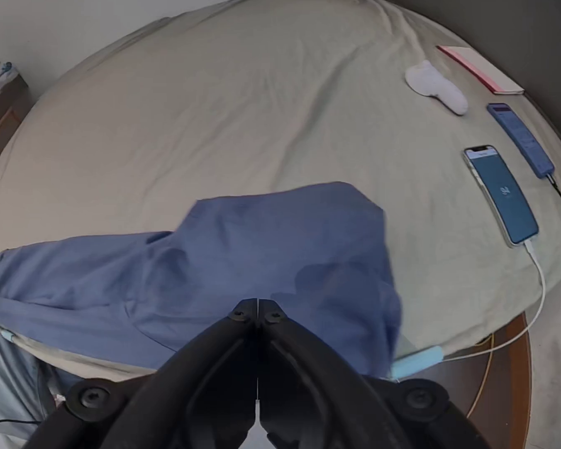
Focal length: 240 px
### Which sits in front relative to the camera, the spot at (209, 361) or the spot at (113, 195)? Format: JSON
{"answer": "spot at (209, 361)"}

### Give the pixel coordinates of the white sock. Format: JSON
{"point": [437, 93]}

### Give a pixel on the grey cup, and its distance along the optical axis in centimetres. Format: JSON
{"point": null, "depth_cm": null}

